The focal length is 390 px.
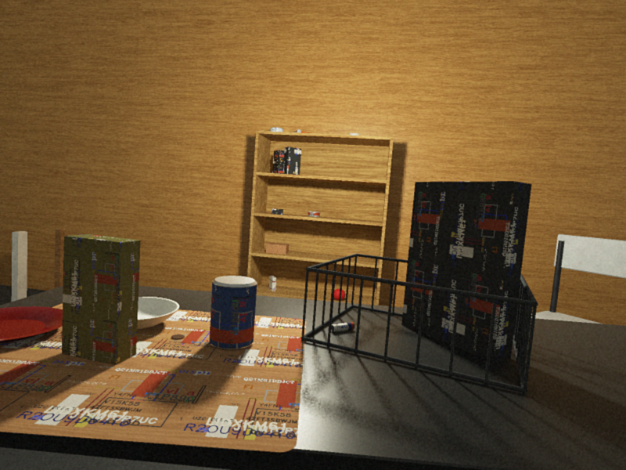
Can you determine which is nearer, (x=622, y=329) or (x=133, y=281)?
(x=133, y=281)

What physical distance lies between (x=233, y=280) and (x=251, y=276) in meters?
2.023

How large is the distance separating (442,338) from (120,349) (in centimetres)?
56.1

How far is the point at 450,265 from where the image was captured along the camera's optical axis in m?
0.737

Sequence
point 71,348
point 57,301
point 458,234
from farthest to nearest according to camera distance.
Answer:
1. point 57,301
2. point 458,234
3. point 71,348

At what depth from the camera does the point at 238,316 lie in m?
0.624

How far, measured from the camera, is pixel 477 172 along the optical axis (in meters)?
2.677

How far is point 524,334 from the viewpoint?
630 millimetres

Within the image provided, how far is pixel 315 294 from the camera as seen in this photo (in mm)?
732

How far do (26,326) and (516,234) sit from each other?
84.6cm

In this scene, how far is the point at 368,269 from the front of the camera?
9.055ft

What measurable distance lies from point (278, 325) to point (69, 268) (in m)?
0.380

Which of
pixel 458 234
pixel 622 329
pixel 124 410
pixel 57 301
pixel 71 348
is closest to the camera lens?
pixel 124 410

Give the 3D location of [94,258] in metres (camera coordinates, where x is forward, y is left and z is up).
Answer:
(0.546, 0.308, -0.034)

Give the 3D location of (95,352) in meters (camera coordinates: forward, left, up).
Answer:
(0.555, 0.312, -0.169)

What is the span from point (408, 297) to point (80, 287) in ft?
1.977

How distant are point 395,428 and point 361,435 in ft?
0.150

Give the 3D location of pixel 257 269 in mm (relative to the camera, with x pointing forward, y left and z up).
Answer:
(2774, 394, -249)

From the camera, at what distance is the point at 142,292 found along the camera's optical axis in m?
0.948

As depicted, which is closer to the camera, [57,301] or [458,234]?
[458,234]

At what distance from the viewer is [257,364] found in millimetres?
585

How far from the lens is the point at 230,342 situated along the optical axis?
625 millimetres
